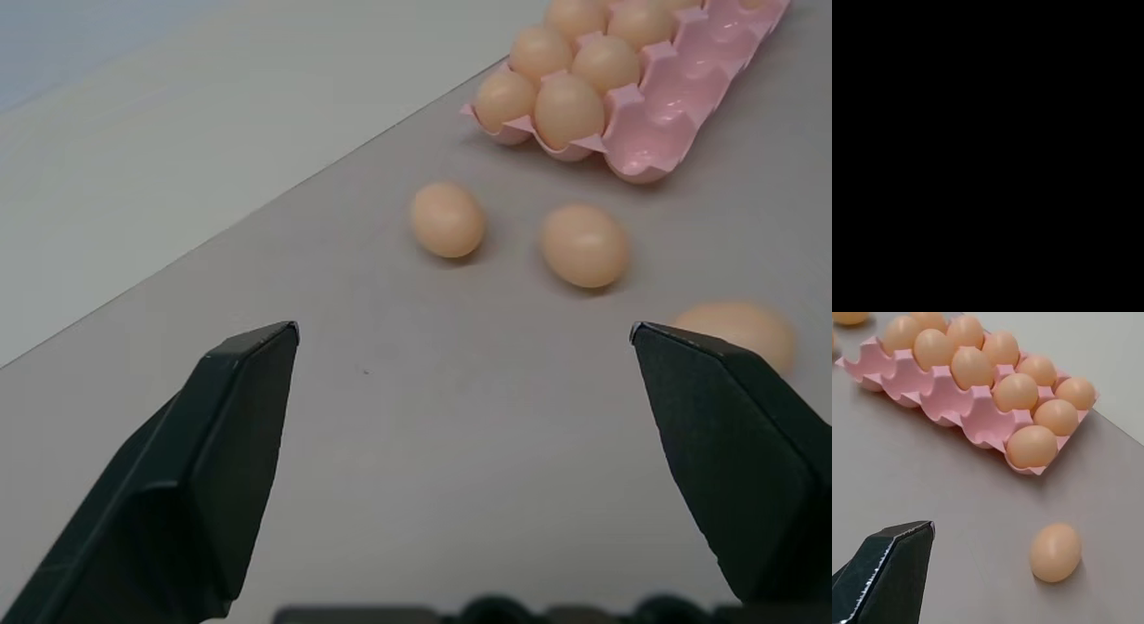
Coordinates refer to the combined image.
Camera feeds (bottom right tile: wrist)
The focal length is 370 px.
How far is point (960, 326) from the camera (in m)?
0.384
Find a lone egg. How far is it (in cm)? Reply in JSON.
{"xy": [1055, 551], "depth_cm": 25.7}
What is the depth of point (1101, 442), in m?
0.378
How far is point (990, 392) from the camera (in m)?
0.357
